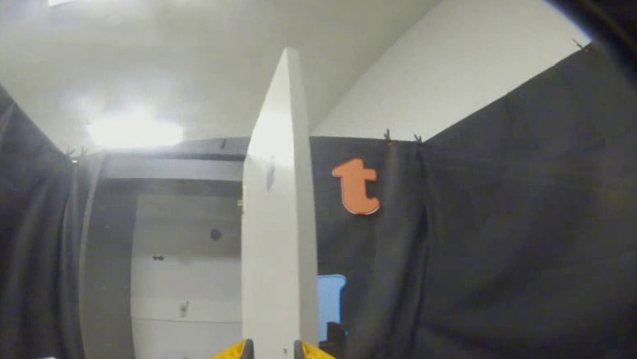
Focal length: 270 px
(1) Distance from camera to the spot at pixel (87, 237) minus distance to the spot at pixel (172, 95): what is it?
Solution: -1.508 meters
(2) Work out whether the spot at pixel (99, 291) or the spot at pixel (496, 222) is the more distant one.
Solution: the spot at pixel (496, 222)
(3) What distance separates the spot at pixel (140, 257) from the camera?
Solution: 0.635 meters
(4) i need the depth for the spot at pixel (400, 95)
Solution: 1.428 meters
